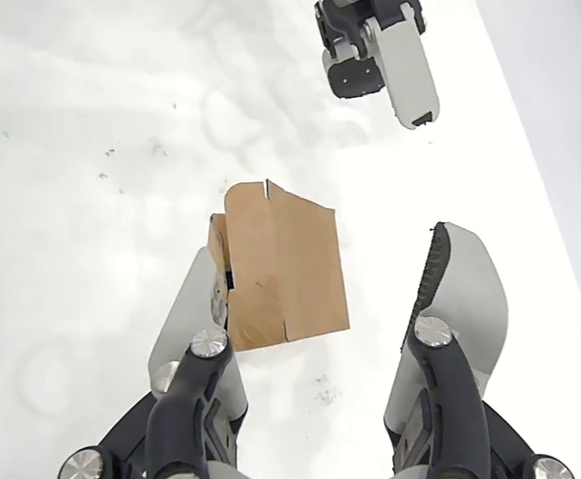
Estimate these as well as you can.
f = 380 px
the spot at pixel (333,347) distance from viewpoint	12 inches
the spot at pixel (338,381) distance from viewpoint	12 inches
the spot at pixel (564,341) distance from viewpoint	14 inches
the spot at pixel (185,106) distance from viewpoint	13 inches
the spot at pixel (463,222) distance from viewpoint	14 inches
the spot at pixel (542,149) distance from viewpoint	49 inches
